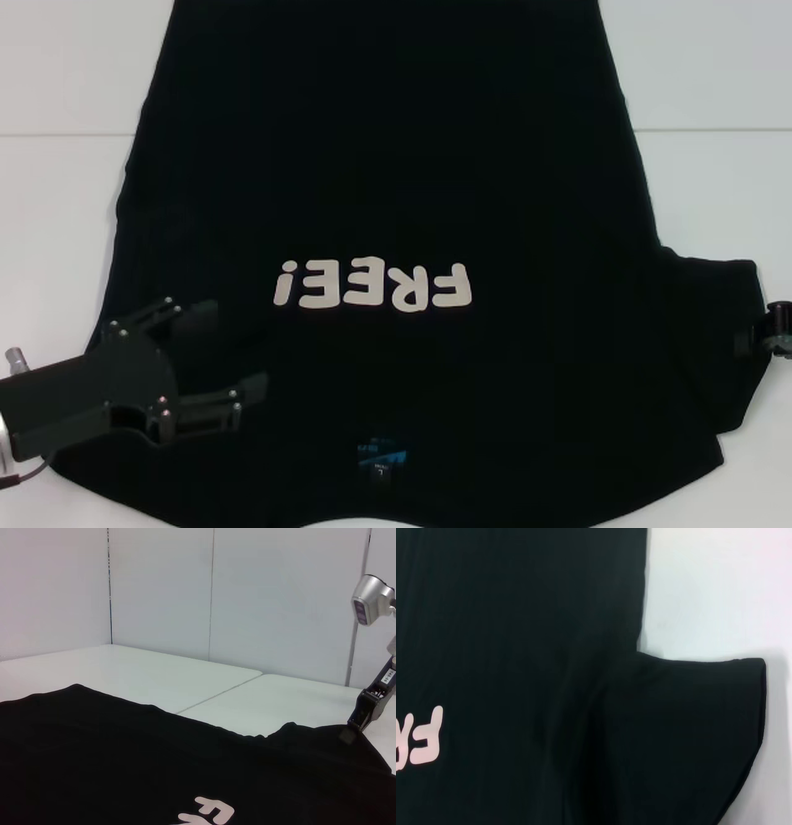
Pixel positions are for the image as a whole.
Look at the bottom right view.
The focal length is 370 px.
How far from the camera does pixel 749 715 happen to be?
0.200 m

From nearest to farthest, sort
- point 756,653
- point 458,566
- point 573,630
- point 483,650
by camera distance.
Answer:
point 756,653, point 573,630, point 483,650, point 458,566

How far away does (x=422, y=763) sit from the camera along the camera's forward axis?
30.8 centimetres

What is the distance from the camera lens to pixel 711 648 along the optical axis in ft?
0.732

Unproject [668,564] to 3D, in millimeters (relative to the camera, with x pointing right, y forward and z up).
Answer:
(48, 257, 77)

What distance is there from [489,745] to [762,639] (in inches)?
7.84

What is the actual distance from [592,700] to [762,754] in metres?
0.105

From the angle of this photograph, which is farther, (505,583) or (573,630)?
(505,583)

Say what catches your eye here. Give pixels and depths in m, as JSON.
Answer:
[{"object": "lettering", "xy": [421, 736], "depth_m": 0.319}]

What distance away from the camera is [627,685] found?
24.0cm

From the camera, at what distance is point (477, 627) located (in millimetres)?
331

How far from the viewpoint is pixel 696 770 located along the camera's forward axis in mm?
204

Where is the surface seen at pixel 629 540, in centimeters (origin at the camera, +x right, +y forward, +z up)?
(2.4, 28.0, 10.2)

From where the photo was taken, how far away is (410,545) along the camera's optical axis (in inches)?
17.08

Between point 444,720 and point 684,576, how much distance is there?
8.65 inches

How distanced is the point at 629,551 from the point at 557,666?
0.100 meters

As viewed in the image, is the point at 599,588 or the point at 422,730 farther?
the point at 422,730

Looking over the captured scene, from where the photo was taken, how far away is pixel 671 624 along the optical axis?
241 millimetres
